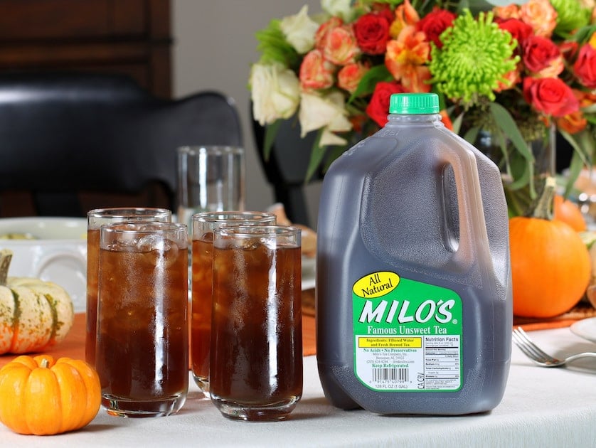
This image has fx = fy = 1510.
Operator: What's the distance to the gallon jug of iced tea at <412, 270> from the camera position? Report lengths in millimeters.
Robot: 1215 mm.
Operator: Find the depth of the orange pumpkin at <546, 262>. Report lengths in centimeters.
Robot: 162.6 cm.
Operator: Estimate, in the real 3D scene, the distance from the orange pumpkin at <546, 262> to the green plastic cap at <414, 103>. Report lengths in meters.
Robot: 0.432 m.
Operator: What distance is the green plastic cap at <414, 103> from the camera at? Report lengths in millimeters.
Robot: 1255 mm.
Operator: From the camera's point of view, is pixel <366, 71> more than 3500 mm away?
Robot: No.
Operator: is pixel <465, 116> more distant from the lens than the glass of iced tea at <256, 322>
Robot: Yes.
